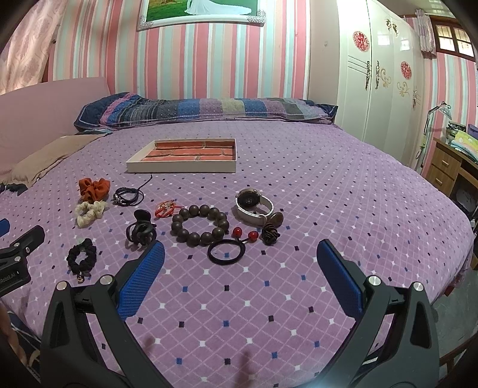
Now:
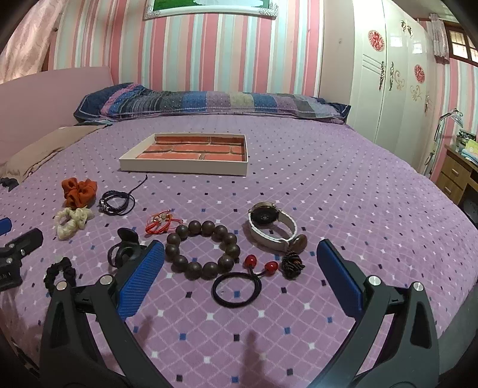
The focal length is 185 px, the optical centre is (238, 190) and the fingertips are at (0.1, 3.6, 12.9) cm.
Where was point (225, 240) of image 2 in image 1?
[217, 218]
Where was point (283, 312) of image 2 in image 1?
[263, 269]
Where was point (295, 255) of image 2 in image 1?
[271, 226]
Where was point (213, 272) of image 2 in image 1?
[208, 240]
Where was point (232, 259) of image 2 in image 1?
[223, 230]
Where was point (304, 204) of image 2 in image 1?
[284, 192]
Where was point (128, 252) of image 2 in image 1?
[142, 229]
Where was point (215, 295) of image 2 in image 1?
[210, 255]
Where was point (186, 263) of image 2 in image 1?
[187, 234]
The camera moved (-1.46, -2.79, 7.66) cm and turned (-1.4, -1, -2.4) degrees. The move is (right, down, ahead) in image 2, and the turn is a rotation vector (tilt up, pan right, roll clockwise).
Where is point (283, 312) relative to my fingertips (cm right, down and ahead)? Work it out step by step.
Same point in image 1: (263, 269)
Lens distortion: too large to triangulate
Estimated depth ≈ 16.5 cm
Right of the camera ≈ 4.9 cm
Down from the camera ≈ 13.4 cm
Offset = (right, down, depth) - fingertips = (4.9, 13.4, 16.5) - (0.1, 3.6, 12.9) = (4.8, 9.8, 3.6) cm
Would the fingertips close on that exact spot? no
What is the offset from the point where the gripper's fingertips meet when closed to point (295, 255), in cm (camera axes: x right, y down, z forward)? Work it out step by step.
Same point in image 1: (271, 226)
Lens distortion: too large to triangulate
Estimated depth ≈ 20.9 cm
Right of the camera ≈ 7.0 cm
Down from the camera ≈ 8.0 cm
Offset = (right, down, depth) - fingertips = (7.0, 8.0, 20.9) - (0.1, 3.6, 12.9) = (6.9, 4.4, 8.0) cm
Would the fingertips close on that exact spot? no
